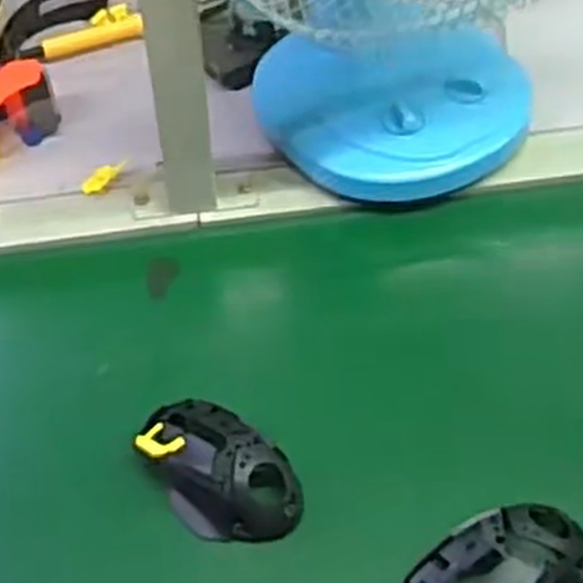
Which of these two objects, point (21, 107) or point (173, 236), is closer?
point (173, 236)

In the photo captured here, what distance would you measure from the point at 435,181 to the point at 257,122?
0.15 meters

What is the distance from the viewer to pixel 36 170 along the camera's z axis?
0.80 metres

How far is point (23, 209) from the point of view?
770 millimetres

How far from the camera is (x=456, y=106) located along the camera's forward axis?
76.1cm

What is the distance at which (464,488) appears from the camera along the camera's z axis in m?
0.83

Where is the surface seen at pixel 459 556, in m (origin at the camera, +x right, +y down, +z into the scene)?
(0.095, 0.152, 0.562)

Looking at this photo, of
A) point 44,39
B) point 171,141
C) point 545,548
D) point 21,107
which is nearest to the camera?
point 545,548

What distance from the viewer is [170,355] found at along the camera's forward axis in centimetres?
74.6

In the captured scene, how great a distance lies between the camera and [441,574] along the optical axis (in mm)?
558

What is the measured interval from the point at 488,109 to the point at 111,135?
0.31m

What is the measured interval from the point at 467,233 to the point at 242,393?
0.24 m

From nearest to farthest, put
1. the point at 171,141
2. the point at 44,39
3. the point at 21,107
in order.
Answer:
1. the point at 171,141
2. the point at 21,107
3. the point at 44,39

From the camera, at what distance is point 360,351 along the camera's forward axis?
0.84 m

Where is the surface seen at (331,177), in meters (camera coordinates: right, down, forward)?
(0.030, -0.088, 0.768)

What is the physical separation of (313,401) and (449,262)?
0.548 feet

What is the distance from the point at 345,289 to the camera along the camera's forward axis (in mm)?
841

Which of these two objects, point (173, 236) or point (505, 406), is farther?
point (505, 406)

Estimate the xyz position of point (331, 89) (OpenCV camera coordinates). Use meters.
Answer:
(0.030, -0.159, 0.783)

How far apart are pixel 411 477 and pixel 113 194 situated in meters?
0.34

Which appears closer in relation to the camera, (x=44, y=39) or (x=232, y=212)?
(x=232, y=212)

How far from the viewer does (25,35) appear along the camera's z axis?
2.982 feet

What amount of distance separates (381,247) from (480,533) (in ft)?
1.08
